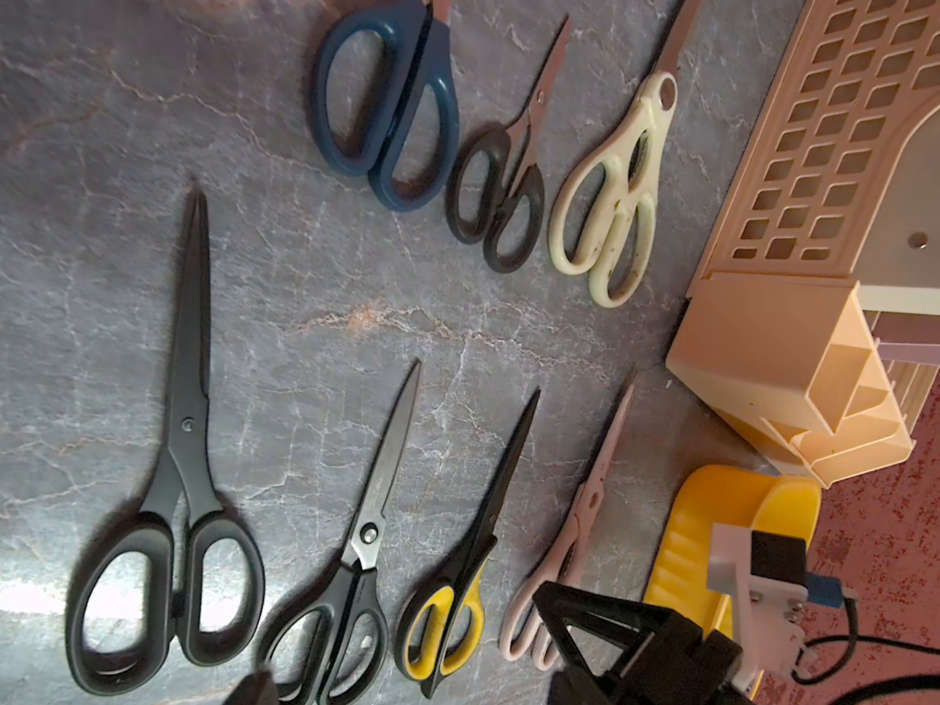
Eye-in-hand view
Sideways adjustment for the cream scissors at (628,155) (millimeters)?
121 mm to the right

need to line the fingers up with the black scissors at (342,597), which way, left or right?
left

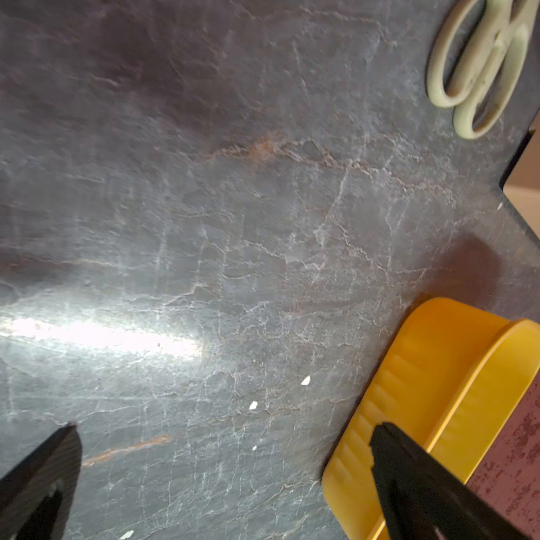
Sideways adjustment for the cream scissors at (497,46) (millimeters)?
166 mm to the right

